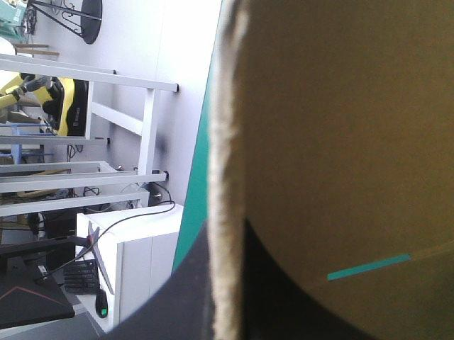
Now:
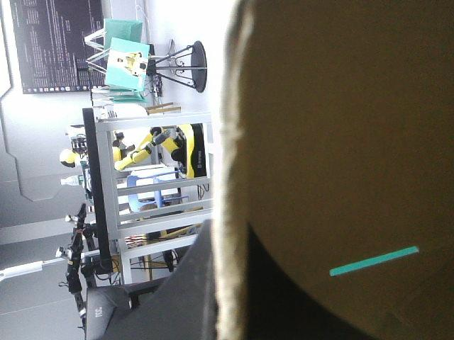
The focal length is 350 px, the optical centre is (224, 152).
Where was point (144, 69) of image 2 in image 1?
[25, 1]
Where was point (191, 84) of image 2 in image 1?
[79, 32]
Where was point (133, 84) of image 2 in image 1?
[7, 15]
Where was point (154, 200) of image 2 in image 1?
[8, 153]
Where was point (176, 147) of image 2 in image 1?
[50, 99]
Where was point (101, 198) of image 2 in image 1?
out of view
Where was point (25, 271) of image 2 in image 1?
out of view
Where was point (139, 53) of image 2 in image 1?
out of view
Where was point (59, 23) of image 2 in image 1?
out of view
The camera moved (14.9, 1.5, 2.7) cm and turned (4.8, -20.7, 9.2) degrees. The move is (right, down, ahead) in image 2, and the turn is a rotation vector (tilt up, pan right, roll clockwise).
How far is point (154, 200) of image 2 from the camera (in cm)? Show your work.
Same point in image 1: (8, 153)
Lens distortion: small
With the camera's turn undone = (8, 153) rotated by (-4.8, 20.7, -9.2) degrees = (159, 201)
Shift in x = 159 - 154 = 5 px, too small to triangulate
Estimated depth ≈ 629.3 cm
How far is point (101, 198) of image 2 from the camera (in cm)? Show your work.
Same point in image 1: out of view, so can't triangulate
Estimated depth ≈ 207.3 cm
